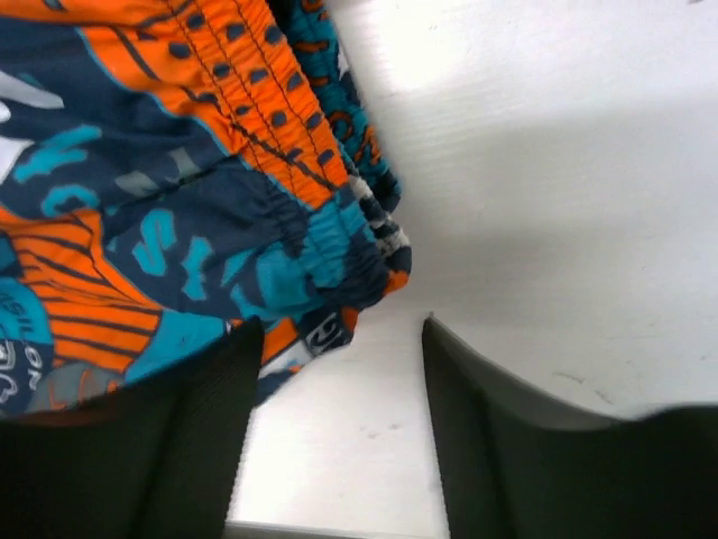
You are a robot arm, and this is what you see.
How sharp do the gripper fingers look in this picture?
Blurry and out of focus

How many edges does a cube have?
Twelve edges

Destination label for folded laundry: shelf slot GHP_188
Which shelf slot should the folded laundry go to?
The folded laundry should go to shelf slot GHP_188.

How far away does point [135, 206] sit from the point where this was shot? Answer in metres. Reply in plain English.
In camera coordinates, point [135, 206] has a depth of 0.181 m.

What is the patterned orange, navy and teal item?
It is a piece of fabric clothing with a gathered elastic band, most likely a pair of shorts.

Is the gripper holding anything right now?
No, its two dark fingers are open with nothing gripped between them.

